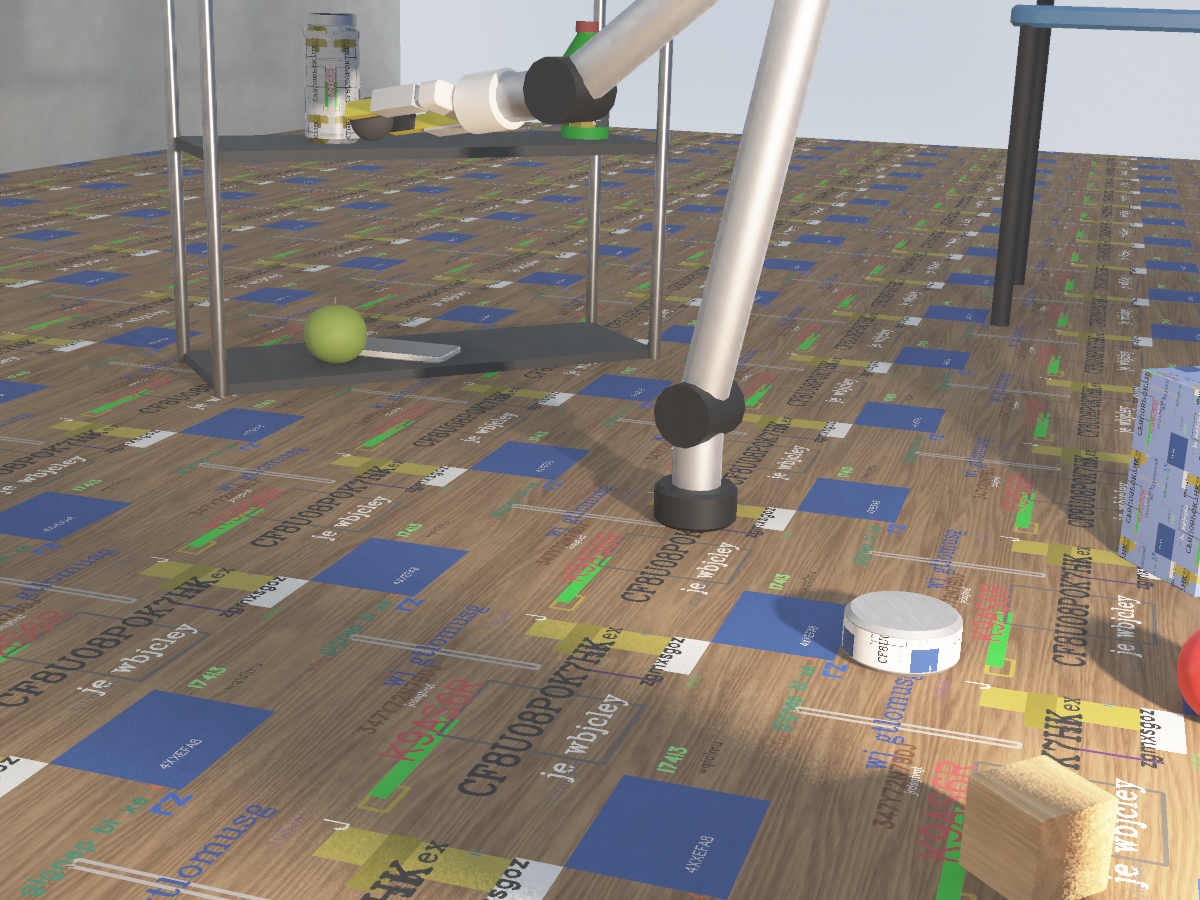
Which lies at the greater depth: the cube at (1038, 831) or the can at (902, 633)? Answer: can
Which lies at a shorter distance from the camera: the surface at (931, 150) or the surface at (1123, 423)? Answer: surface at (1123, 423)
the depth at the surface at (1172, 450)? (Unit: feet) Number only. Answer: 4.2
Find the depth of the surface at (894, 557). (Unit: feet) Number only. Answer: 4.4
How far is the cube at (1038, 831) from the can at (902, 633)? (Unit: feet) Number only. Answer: 1.0
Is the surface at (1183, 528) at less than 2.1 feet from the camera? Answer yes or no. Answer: no
